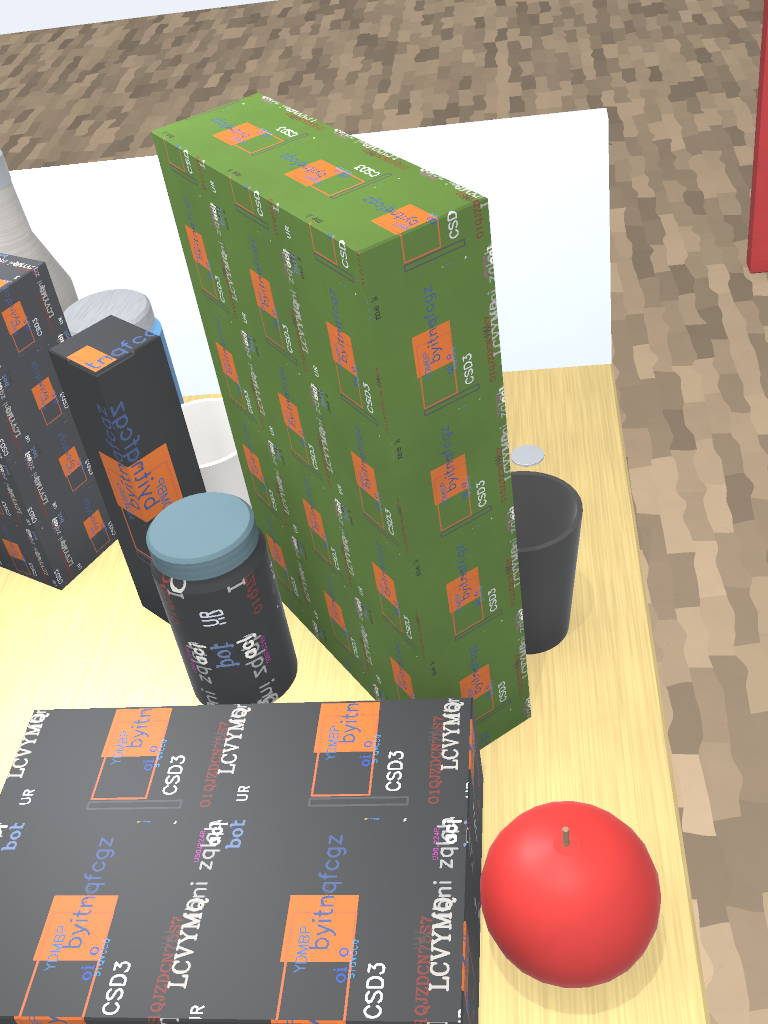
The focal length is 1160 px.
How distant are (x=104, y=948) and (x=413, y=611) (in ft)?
0.63

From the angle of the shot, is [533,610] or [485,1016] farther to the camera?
[533,610]

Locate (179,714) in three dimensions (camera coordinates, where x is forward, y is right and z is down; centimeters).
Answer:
(56.5, -9.9, 9.8)

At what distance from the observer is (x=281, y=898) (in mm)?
478

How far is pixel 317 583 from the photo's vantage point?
630 millimetres

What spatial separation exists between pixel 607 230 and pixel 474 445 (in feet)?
1.73

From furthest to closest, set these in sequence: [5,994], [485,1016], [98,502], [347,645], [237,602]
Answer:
[98,502]
[347,645]
[237,602]
[485,1016]
[5,994]

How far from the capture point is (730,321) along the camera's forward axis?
2.40m

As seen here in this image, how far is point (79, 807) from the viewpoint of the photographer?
0.53 m

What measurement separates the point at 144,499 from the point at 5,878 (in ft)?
0.70

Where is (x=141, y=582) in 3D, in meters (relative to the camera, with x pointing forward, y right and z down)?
(0.701, -0.146, 0.043)

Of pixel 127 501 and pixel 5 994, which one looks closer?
pixel 5 994

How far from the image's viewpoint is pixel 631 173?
3.01 m

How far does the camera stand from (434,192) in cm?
43.9

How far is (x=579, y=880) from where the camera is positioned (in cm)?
46.1

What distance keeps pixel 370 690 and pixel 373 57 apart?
3.74 m

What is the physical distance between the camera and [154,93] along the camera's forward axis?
4.01 metres
